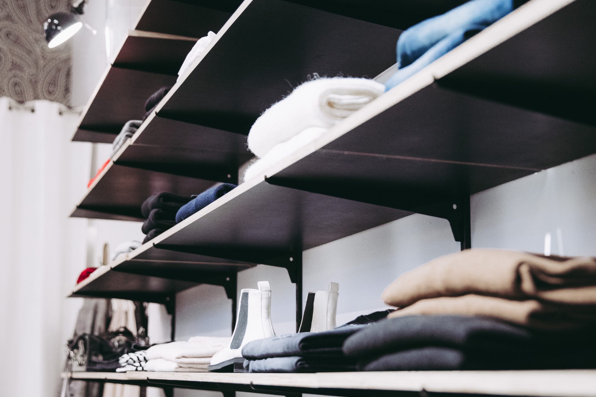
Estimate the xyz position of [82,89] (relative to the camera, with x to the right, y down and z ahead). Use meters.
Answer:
(-1.24, -0.63, 3.46)

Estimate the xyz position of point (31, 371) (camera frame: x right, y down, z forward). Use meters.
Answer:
(-1.29, 0.84, 2.91)

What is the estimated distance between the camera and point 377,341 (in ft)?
2.11

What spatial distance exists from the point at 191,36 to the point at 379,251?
95 centimetres

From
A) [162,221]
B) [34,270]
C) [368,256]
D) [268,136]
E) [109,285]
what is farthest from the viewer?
[34,270]

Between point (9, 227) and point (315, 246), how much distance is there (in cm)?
215

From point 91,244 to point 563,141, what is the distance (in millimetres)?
2902

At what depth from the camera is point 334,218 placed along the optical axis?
1.23 m

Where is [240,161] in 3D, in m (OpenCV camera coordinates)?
(-0.19, -0.12, 1.94)

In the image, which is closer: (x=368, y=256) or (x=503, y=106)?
(x=503, y=106)

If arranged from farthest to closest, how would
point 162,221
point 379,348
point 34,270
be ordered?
point 34,270 → point 162,221 → point 379,348

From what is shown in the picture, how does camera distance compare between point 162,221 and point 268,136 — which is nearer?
point 268,136

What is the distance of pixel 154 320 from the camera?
2.83 metres

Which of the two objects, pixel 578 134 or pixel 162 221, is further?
pixel 162 221

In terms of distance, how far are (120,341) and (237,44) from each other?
1716mm

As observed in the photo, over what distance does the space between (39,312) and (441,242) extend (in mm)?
2486

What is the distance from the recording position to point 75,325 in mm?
3026

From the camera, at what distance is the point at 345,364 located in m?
0.86

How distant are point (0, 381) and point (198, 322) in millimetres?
1272

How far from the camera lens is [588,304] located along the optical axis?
0.51 m

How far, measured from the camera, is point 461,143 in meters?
0.82

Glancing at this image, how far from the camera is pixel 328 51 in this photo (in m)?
1.20

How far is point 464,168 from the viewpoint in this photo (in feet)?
3.02
